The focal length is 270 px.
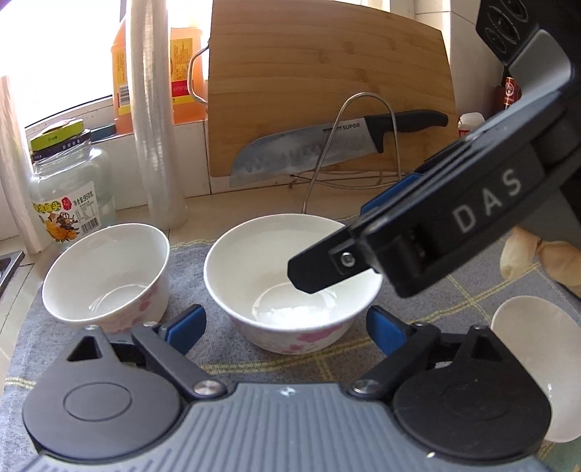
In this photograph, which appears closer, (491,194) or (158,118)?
(491,194)

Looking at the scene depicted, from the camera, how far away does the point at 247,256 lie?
19.3 centimetres

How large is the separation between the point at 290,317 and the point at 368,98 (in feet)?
0.873

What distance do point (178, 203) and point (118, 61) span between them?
0.722 feet

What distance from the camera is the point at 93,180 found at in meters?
0.228

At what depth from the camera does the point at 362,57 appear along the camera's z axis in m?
0.272

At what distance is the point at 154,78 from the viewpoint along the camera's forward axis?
0.673ft

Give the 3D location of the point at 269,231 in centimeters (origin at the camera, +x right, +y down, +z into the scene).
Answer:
(-1.4, -0.9, 20.2)

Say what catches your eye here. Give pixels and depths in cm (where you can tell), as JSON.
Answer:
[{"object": "wooden cutting board", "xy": [327, 84], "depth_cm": 27.4}, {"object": "knife", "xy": [296, 150], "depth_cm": 28.0}, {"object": "grey checked cloth", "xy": [203, 261]}, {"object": "white plate", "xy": [537, 327]}]

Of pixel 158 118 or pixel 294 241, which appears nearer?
pixel 294 241

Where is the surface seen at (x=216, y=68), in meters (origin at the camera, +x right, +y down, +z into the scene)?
(-0.080, -0.194, 0.248)

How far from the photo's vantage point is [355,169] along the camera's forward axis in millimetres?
305

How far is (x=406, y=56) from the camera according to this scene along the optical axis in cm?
28.0

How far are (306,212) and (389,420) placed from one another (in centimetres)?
28.1

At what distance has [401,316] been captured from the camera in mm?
189

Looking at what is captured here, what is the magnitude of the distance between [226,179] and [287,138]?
0.126m

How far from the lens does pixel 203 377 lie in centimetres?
6.4

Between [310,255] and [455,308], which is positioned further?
[455,308]
